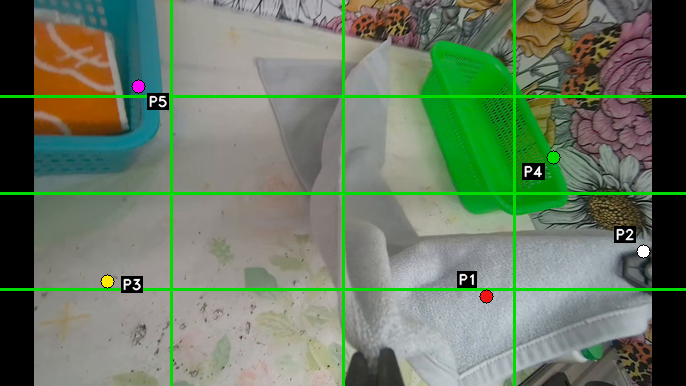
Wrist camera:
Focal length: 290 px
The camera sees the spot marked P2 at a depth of 7.2 inches.
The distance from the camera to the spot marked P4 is 23.7 inches.
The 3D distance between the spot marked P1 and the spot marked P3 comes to 14.1 inches.
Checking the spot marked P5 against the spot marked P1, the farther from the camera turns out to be the spot marked P5.
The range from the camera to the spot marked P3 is 12.6 inches.
